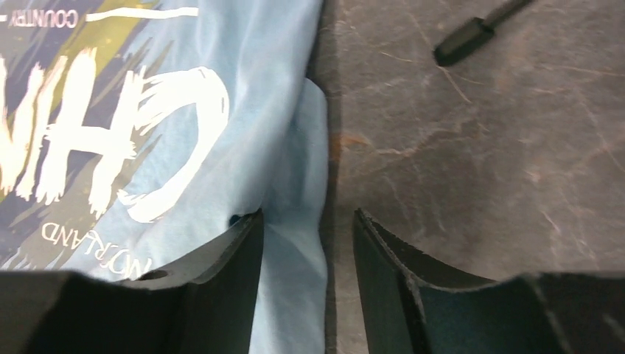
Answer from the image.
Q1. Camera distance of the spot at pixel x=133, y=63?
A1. 19.9 cm

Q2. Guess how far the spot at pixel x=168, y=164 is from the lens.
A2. 19.1 cm

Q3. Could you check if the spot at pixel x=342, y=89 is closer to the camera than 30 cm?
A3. yes

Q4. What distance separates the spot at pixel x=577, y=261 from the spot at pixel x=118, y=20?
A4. 27.5 cm

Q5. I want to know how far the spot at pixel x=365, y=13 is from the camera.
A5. 14.8 cm

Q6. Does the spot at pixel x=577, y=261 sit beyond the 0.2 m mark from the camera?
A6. no

